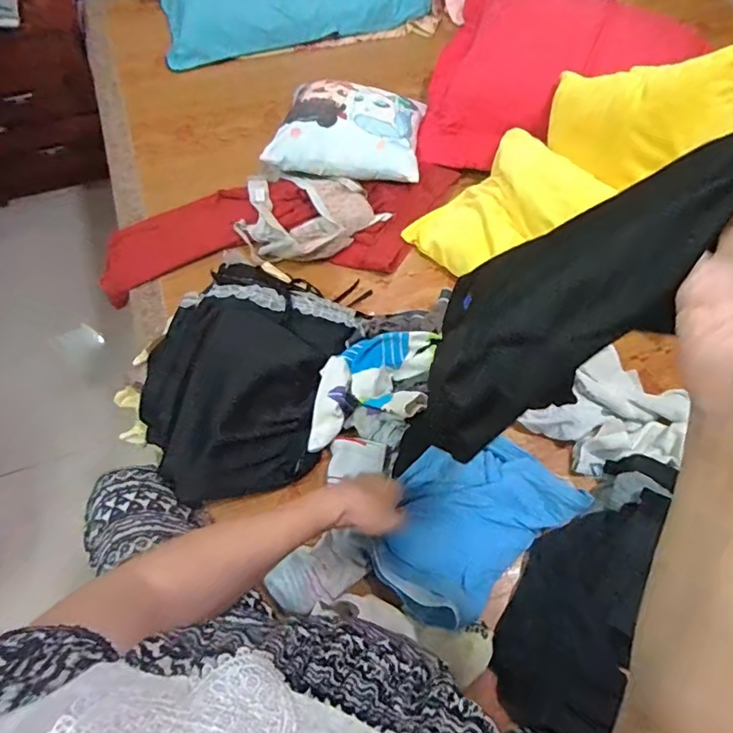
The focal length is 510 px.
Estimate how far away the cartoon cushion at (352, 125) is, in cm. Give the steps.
Edges: (259, 156), (418, 172)
Actual size ≈ 32.4 cm
Apparent size = √((418 - 259)² + (172 - 156)²) = 160 px
Depth = focal length · actual size / apparent size = 510 · 32.4 / 160 = 103.3 cm
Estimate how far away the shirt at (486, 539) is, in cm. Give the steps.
Edges: (394, 593), (533, 456)
Actual size ≈ 25.9 cm
Apparent size = √((533 - 394)² + (593 - 456)²) = 195 px
Depth = focal length · actual size / apparent size = 510 · 25.9 / 195 = 67.7 cm
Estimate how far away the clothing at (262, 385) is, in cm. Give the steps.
Edges: (262, 269), (195, 506)
Actual size ≈ 37.0 cm
Apparent size = √((262 - 195)² + (506 - 269)²) = 246 px
Depth = focal length · actual size / apparent size = 510 · 37.0 / 246 = 76.7 cm
